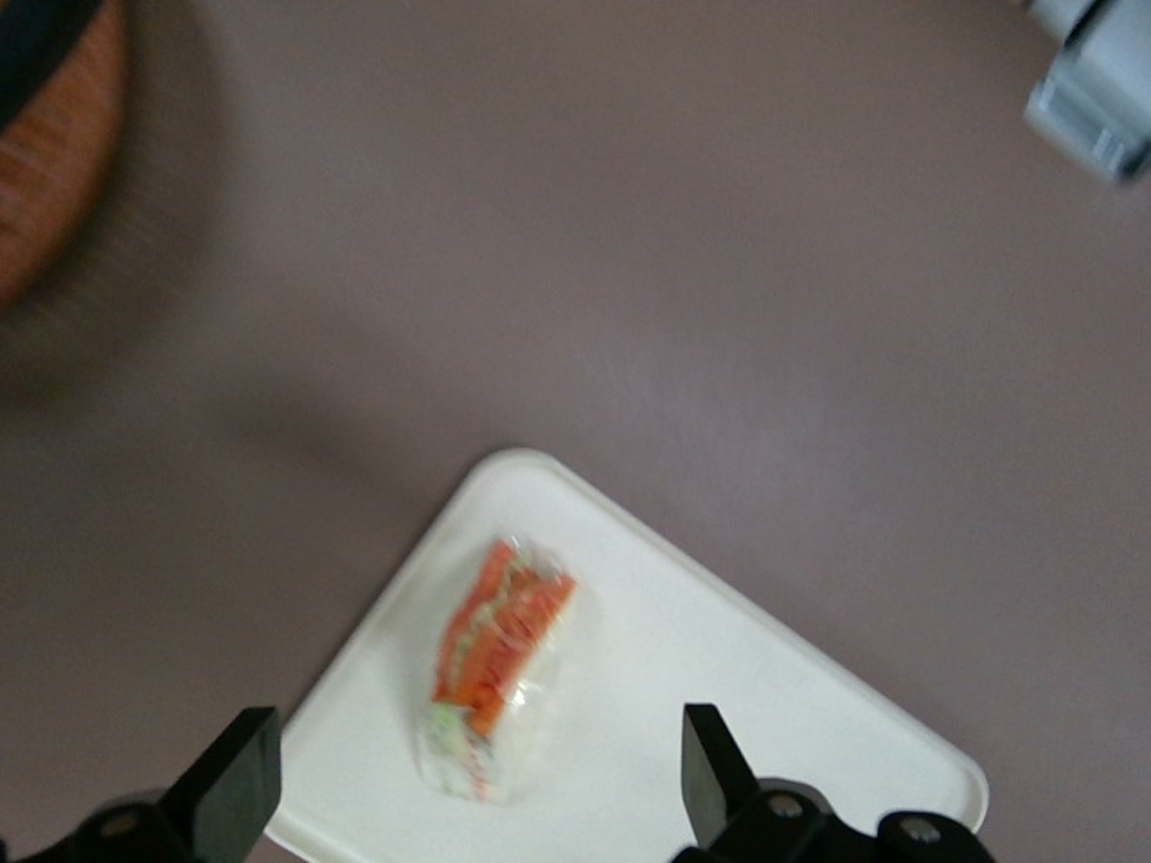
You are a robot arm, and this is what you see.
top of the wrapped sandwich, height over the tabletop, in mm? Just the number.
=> 37
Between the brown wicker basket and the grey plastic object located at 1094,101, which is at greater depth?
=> grey plastic object
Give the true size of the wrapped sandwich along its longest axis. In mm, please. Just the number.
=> 145
